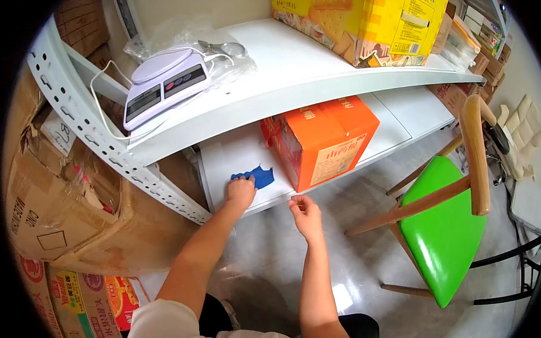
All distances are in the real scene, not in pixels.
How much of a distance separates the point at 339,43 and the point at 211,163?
585 millimetres

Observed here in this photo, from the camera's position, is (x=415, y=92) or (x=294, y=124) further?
(x=415, y=92)

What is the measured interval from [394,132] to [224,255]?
984mm

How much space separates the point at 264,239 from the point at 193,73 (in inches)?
28.56

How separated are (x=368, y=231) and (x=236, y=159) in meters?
0.67

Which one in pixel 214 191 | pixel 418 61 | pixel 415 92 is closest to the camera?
pixel 418 61

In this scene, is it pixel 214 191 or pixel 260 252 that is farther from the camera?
pixel 260 252

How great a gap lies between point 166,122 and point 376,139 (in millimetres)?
791

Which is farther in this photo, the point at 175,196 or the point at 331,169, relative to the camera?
the point at 331,169

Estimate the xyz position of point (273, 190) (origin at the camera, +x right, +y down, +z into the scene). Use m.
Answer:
(0.011, 0.070, 0.604)

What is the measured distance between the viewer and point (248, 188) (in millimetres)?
529

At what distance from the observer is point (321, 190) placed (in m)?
0.88

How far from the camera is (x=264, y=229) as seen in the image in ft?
2.63

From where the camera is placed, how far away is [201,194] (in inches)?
29.56

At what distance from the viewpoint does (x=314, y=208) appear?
0.41 m

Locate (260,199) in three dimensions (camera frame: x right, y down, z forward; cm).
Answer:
(-3.4, 9.9, 59.5)

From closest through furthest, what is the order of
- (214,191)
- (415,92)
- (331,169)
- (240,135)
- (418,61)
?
(418,61) → (331,169) → (214,191) → (240,135) → (415,92)

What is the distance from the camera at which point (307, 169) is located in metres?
0.47

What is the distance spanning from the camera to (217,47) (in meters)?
0.31

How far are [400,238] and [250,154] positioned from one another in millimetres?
573

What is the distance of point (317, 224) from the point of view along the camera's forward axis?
396 millimetres

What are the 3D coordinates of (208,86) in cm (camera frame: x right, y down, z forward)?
(-8.7, -11.5, 22.8)

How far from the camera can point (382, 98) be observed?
2.573ft
